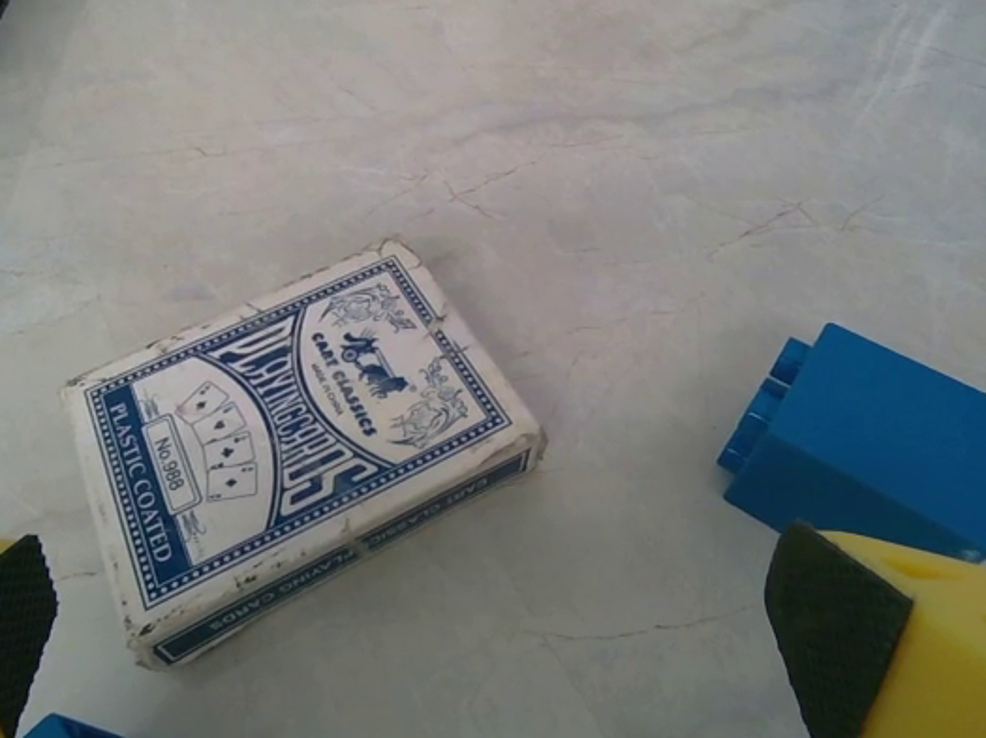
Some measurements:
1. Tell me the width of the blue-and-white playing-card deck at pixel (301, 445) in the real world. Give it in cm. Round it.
approx. 9 cm
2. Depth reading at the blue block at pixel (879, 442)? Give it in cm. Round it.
approx. 13 cm
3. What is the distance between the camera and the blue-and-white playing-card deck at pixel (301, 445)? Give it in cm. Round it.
approx. 16 cm
